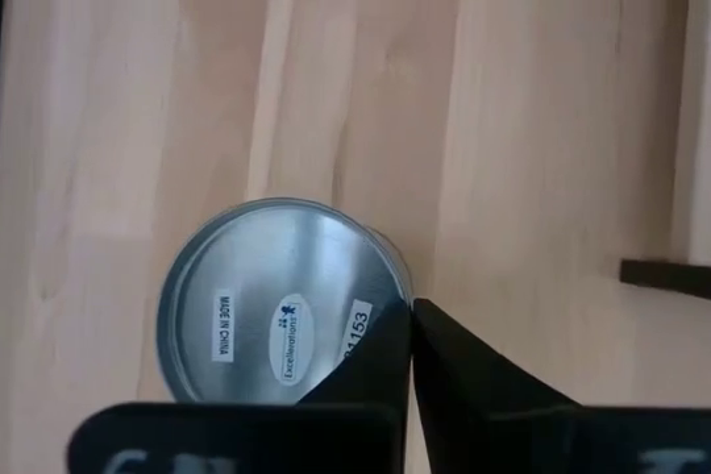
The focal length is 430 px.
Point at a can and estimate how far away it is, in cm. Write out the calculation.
Position in the image: (286, 281)
Edges: (169, 385), (354, 222)
Size in pixels = √((354 − 169)² + (385 − 222)²) = 247 px
Actual size ≈ 6.8 cm
Depth = focal length × actual size / size in pixels = 430 × 6.8 / 247 = 11.8 cm
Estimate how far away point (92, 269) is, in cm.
21.9
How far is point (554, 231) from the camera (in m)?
0.195
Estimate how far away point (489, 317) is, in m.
0.197
